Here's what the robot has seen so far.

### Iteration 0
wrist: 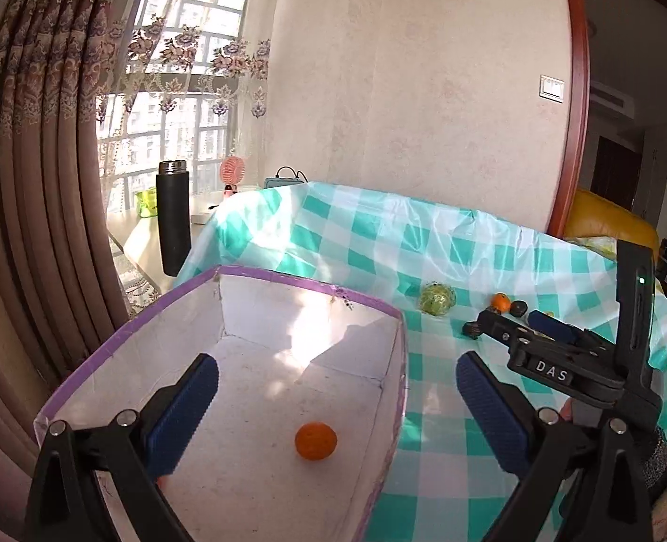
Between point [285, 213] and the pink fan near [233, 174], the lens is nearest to point [285, 213].

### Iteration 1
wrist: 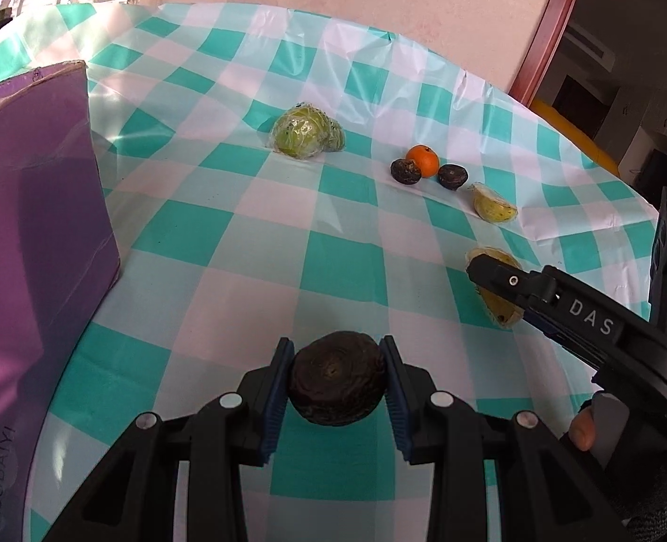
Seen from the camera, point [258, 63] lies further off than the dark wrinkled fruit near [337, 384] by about 9 inches.
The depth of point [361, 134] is 15 inches.
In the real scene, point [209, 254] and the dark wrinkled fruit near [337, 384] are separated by 5 inches, point to point.
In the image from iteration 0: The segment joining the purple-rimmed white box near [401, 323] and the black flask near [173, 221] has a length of 17 inches.
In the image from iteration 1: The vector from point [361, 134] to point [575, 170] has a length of 15 inches.
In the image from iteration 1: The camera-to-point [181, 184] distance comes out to 8 inches.
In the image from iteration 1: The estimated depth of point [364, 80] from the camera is 14 inches.
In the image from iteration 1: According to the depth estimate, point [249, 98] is 13 inches from the camera.
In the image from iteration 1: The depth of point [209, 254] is 7 inches.
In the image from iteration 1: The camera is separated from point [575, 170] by 14 inches.
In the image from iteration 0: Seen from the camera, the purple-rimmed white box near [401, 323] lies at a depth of 12 inches.
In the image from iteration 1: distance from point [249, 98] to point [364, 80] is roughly 6 inches
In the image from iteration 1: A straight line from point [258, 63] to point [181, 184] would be 10 inches long.
